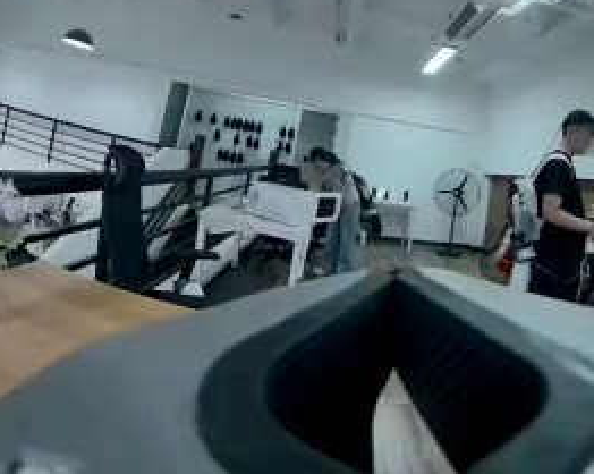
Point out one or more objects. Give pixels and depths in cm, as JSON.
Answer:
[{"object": "white desk", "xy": [282, 209], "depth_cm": 259.1}]

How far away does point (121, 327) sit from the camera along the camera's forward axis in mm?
951

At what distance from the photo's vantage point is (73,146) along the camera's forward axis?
602.6cm

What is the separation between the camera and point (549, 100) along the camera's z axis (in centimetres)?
329.8

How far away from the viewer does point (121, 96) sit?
579.6 cm

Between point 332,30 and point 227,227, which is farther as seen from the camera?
point 332,30

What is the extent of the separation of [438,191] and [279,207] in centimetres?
381.6

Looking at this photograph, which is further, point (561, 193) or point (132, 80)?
point (132, 80)

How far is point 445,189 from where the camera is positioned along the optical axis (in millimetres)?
5409

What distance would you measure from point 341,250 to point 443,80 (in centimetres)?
376.8

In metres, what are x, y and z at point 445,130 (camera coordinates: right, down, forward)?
(2.460, -1.694, 5.186)

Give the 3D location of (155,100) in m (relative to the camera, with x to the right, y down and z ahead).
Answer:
(-2.615, -2.221, 5.832)

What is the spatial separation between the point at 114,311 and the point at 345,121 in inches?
201.71

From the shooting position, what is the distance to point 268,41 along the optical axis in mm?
5258

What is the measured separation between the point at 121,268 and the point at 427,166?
5041 millimetres

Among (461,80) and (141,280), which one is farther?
(461,80)

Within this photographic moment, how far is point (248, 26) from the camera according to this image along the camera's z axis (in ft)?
17.010

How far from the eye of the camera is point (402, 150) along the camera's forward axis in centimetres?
545.1
